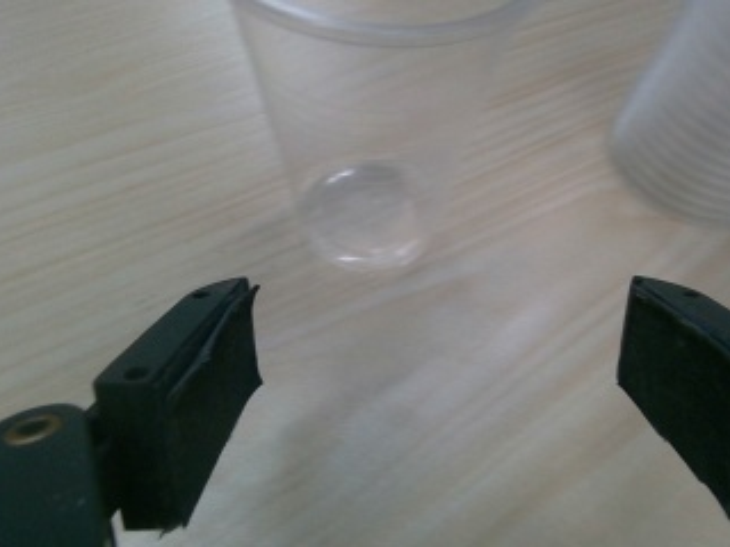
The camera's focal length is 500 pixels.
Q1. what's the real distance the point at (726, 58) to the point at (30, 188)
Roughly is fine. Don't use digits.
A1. twenty-three centimetres

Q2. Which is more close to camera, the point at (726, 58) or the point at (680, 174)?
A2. the point at (726, 58)

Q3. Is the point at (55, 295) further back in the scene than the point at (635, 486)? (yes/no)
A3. yes

